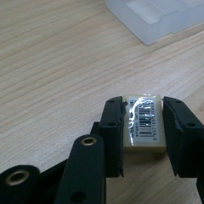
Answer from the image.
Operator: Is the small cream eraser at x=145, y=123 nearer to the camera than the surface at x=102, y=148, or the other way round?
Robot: the surface at x=102, y=148
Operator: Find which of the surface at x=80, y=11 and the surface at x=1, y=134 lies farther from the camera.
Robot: the surface at x=80, y=11
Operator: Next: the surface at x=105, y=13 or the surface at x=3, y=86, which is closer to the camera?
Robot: the surface at x=3, y=86
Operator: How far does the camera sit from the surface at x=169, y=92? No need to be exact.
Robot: 0.12 m
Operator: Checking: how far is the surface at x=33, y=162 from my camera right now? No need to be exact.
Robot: 0.11 m
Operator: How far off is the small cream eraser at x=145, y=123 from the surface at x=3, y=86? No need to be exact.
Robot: 0.11 m
